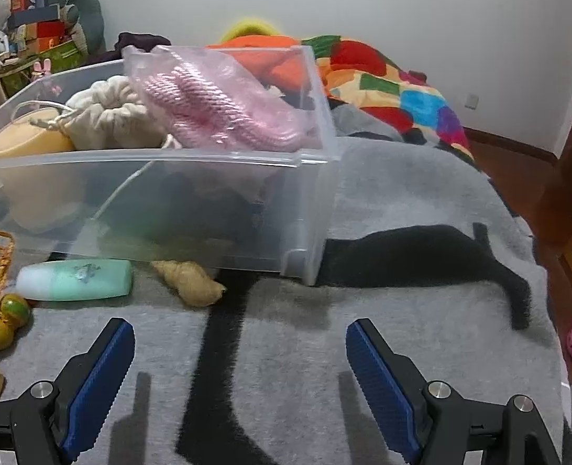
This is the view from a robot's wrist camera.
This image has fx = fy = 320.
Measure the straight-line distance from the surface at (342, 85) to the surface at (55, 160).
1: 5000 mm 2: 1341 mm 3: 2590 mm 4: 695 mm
4

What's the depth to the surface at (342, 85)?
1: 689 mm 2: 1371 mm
1

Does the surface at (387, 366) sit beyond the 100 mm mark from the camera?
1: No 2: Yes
1

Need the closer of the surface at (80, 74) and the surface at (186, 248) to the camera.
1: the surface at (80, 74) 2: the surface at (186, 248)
2

